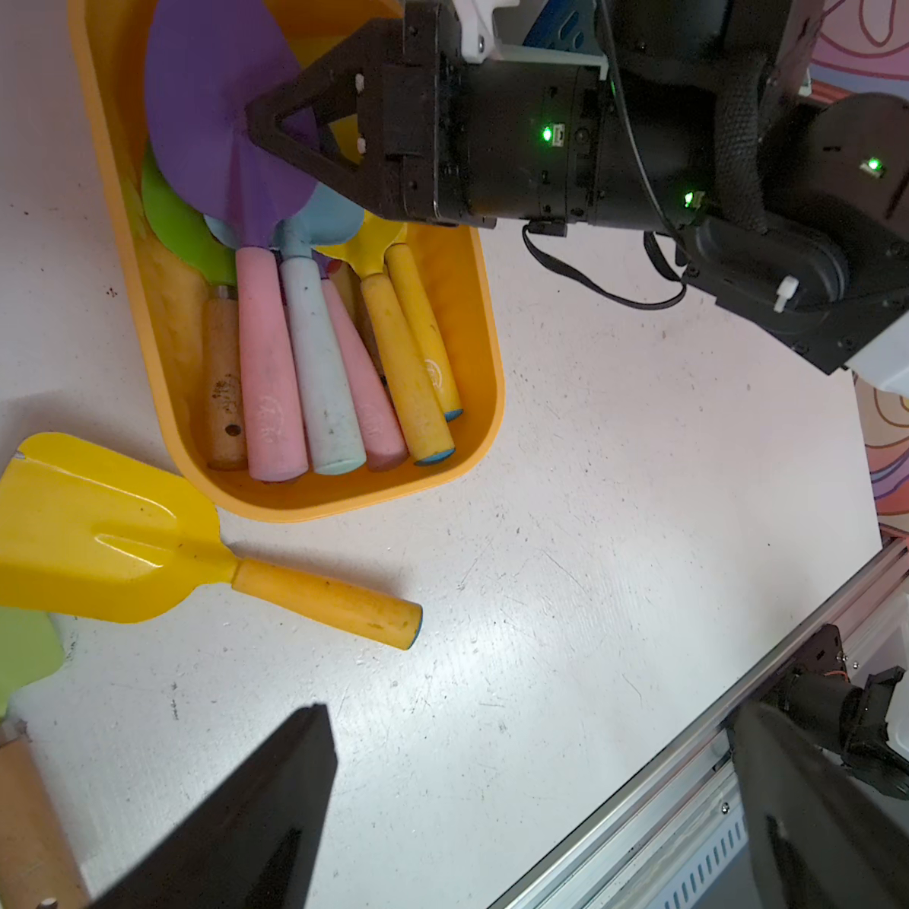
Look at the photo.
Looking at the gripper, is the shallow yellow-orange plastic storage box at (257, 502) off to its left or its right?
Left.
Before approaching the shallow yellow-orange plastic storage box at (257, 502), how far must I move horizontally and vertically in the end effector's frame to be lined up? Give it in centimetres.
12.3 centimetres left and 3.6 centimetres down.
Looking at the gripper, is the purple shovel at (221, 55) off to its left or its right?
Left.
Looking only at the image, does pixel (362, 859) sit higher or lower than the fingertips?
Lower.
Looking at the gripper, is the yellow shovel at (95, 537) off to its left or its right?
Left.
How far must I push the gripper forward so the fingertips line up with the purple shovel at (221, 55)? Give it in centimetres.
~21.9 centimetres.
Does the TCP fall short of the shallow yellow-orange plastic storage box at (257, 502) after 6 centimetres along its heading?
Yes.
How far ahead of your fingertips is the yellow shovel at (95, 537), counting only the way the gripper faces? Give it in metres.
~0.135 metres.
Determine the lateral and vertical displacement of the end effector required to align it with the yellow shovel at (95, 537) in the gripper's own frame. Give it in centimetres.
20.5 centimetres left and 5.5 centimetres down.
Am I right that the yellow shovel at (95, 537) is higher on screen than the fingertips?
Yes.
